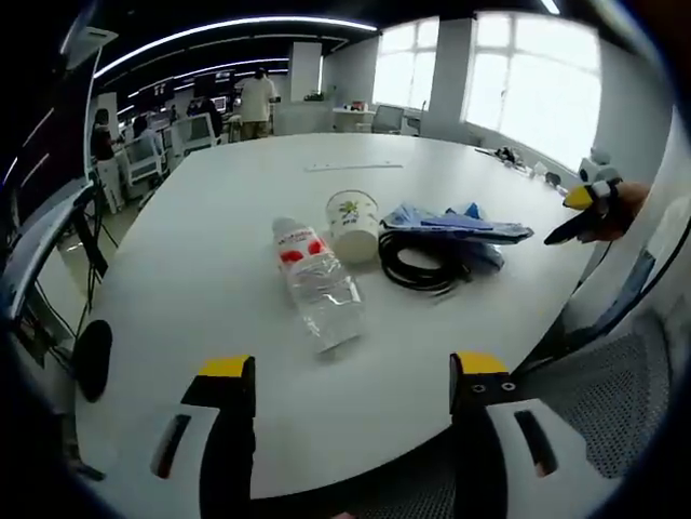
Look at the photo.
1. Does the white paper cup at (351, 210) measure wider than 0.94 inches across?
Yes.
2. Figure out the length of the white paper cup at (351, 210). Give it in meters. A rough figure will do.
0.09
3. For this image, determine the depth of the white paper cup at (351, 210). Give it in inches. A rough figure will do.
11
